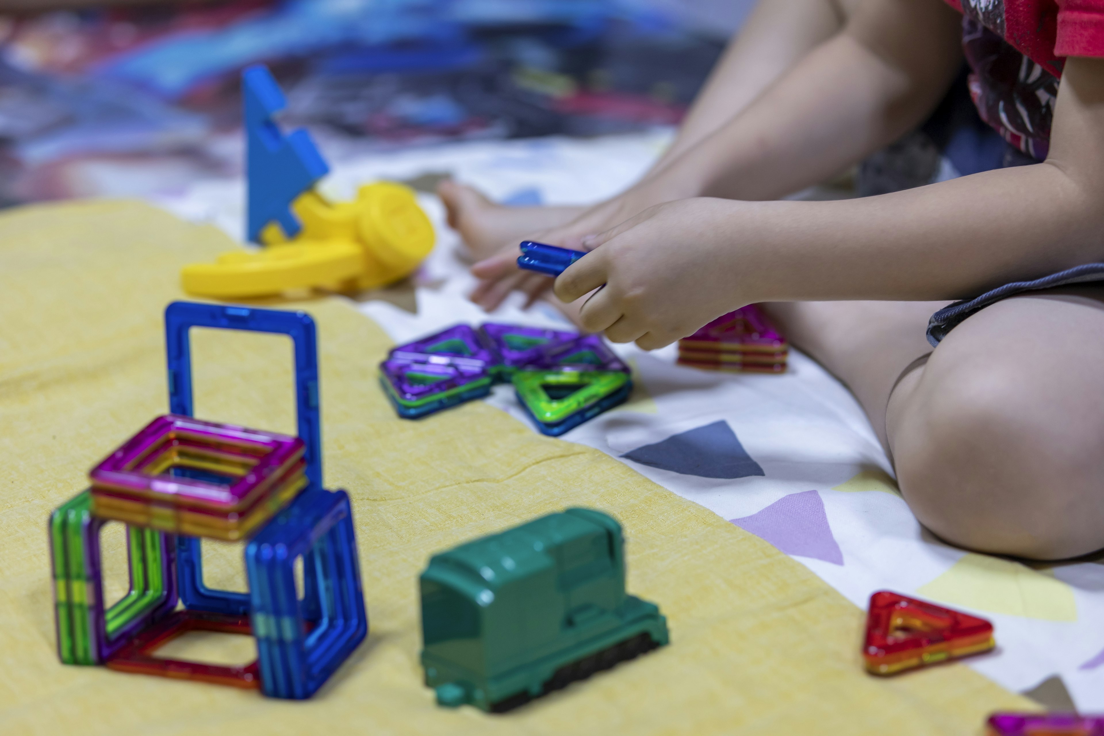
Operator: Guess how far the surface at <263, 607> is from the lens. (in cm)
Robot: 60.8
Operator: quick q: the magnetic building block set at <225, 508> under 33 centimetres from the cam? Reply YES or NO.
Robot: NO
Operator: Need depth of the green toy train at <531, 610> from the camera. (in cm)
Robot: 61.7
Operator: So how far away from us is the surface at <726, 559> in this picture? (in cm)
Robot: 71.1
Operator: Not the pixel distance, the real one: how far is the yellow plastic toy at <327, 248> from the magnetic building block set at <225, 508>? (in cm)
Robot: 41.8
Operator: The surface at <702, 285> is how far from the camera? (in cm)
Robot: 73.9
